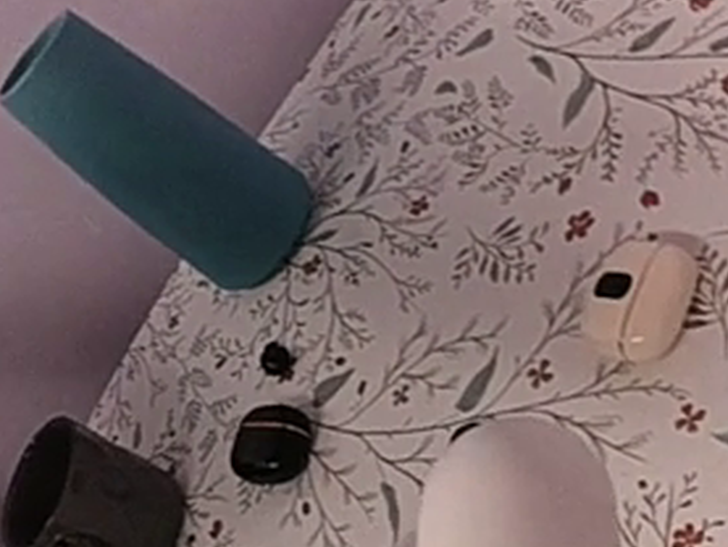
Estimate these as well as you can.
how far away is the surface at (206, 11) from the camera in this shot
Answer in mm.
774 mm.
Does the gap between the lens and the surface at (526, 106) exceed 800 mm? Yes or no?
no
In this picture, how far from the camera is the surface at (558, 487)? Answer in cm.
It's roughly 9.5 cm from the lens.
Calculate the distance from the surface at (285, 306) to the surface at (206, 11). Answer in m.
About 0.331 m apart.
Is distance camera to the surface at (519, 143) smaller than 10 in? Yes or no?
no
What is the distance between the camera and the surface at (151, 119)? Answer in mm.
I'd estimate 541 mm.
